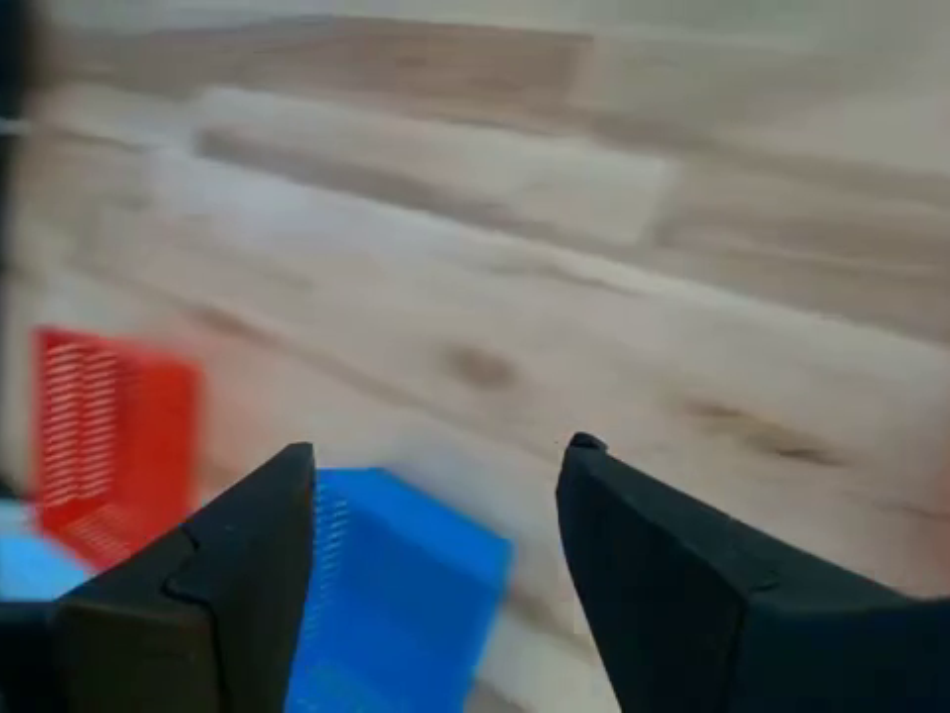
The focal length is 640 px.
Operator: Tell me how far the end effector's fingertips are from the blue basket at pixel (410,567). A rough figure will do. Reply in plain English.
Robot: 25 cm in a straight line.
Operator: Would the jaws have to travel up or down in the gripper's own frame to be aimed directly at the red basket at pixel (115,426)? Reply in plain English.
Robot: Shift down.
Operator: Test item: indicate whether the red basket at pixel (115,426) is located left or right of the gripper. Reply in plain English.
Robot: Confirmed: left.
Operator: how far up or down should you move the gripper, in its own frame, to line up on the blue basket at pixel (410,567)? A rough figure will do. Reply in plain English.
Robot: Move 17 cm down.
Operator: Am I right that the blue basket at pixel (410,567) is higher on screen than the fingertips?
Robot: No.
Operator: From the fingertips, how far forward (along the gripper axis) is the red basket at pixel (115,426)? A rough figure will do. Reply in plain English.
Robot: 32 cm more.
